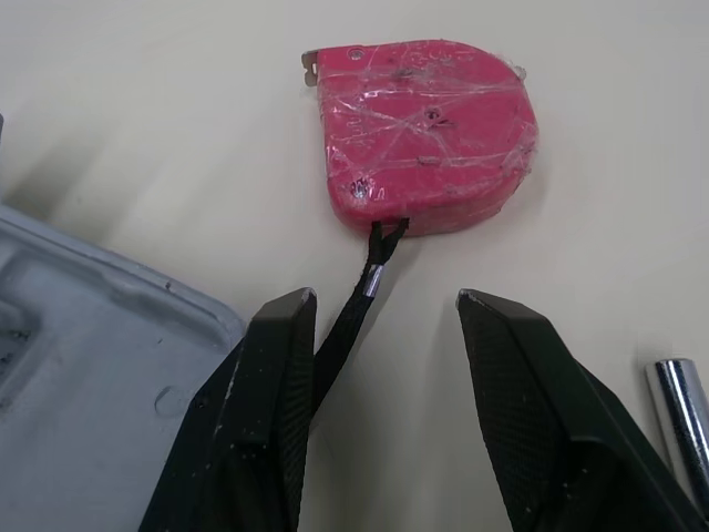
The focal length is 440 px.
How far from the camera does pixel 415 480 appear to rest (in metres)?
0.09

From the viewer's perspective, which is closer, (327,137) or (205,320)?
(205,320)

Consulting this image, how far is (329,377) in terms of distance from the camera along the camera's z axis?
0.10m

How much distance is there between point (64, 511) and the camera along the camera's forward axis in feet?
0.29

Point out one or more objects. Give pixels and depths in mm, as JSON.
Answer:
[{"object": "pink tape measure", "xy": [427, 133], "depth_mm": 113}]

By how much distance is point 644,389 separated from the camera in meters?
0.09

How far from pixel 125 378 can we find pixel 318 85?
0.09 m

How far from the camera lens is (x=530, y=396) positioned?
68 millimetres

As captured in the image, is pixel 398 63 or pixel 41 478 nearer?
pixel 41 478

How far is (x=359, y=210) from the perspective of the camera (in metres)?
0.11

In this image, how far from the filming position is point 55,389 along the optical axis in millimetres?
98

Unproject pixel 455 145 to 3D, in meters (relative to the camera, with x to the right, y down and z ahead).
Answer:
(0.026, -0.031, 0.110)

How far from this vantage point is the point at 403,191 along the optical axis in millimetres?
106

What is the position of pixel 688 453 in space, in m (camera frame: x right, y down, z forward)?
(0.067, 0.038, 0.087)

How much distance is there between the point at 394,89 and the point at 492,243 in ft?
0.17

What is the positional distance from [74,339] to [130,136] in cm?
6.5

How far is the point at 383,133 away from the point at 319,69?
31mm
